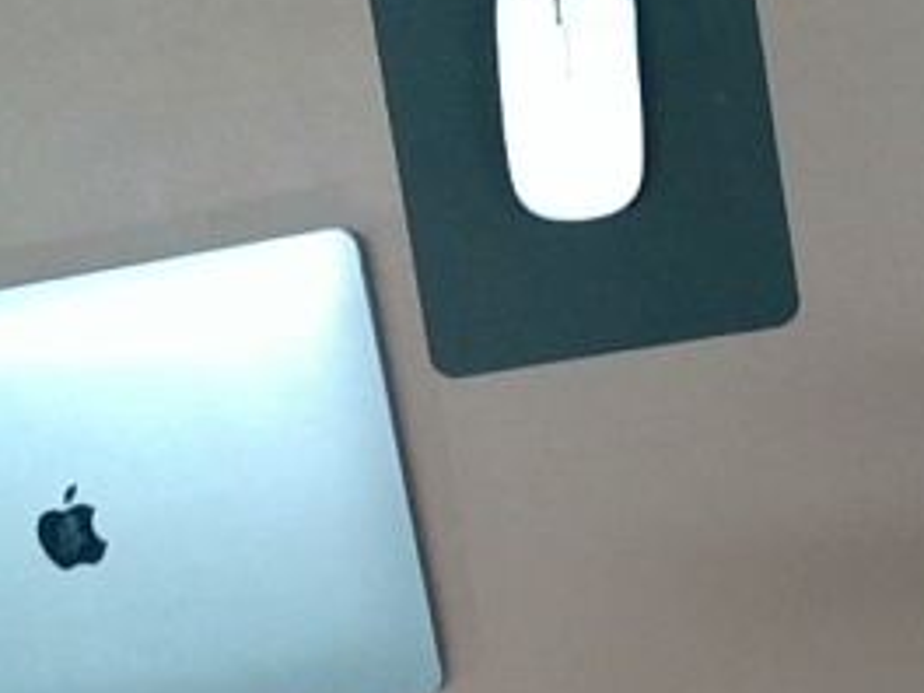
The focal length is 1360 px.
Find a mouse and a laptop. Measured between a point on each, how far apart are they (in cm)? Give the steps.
Mouse: at (575, 82), depth ≈ 55.6 cm
Laptop: at (68, 509), depth ≈ 59.9 cm
Difference in the image plane ≈ 28.7 cm
Depth difference = 59.9 − 55.6 = 4.3 cm
Straight-line distance = √(difference in the image plane² + depth difference²) = √(28.7² + 4.3²) = 29.0 cm
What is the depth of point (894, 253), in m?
0.592
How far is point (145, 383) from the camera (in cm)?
59.2
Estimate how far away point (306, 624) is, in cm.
60.5
